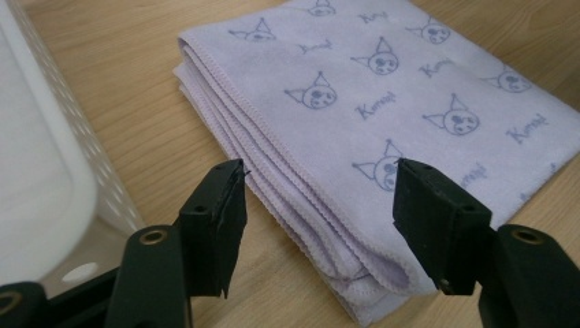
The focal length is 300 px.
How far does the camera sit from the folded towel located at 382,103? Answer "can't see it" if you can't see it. 171 mm.
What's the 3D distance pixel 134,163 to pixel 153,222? 41 mm.
